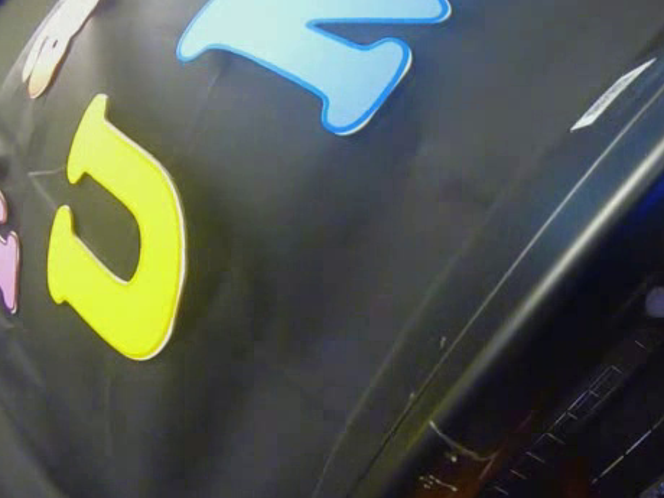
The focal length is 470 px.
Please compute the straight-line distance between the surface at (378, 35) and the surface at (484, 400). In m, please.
Approximately 0.429 m
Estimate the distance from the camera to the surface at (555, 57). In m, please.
Approximately 0.343 m
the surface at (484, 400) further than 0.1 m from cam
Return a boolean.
False
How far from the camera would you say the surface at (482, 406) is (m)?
Approximately 0.061 m
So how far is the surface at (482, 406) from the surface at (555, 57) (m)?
Approximately 0.389 m
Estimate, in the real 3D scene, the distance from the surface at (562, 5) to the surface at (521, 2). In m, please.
Approximately 0.036 m
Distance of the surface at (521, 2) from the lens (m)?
Approximately 0.348 m
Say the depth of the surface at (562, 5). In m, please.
Approximately 0.333 m
